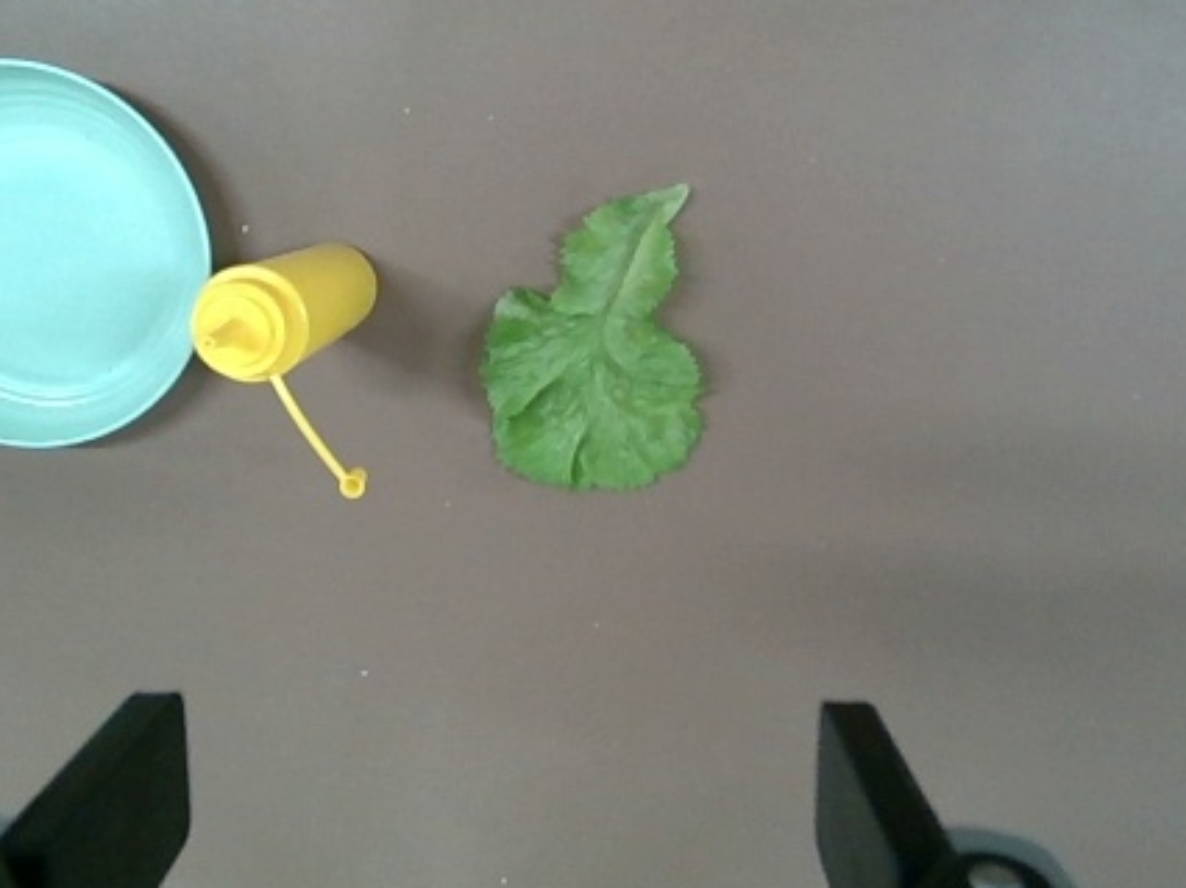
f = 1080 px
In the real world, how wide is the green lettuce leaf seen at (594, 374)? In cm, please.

around 9.7 centimetres

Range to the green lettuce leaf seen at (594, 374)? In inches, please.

around 22.2 inches

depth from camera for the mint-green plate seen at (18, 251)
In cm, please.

around 56.4 centimetres

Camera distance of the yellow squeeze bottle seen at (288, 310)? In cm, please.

around 42.4 centimetres

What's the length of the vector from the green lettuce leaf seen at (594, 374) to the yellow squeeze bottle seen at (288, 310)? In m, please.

around 0.188 metres

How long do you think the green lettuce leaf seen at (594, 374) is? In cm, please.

around 14.5 centimetres

